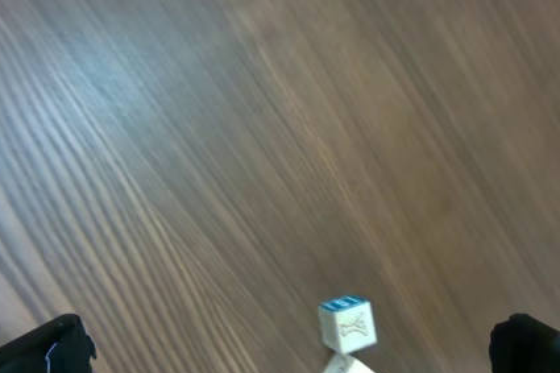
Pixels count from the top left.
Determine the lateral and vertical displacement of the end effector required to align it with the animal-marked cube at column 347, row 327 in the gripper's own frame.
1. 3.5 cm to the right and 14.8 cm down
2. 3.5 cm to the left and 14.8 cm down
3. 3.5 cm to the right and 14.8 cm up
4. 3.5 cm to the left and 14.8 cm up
1
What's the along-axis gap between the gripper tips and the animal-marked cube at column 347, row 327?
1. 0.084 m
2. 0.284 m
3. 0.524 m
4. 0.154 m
4
